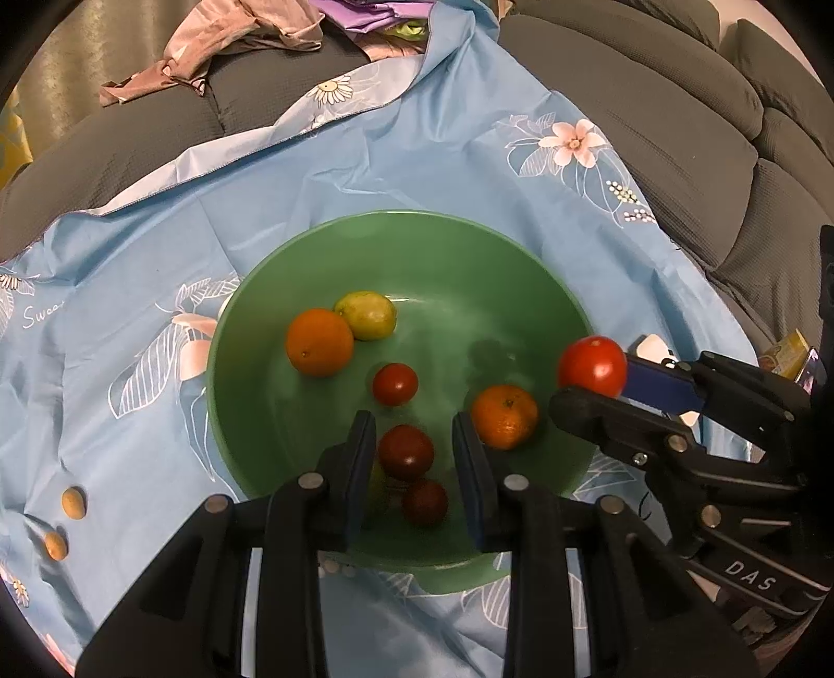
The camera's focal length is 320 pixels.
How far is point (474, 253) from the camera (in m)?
0.211
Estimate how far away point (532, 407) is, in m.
0.179
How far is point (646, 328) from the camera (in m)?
0.279
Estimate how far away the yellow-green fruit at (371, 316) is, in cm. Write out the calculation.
True size ≈ 4.0 cm
Endpoints: (352, 292), (387, 337)
Size in the image = √((387 − 352)² + (337 − 292)²) = 57 px
Depth = focal length × true size ÷ size in the image = 320 × 4.0 ÷ 57 = 22.5 cm
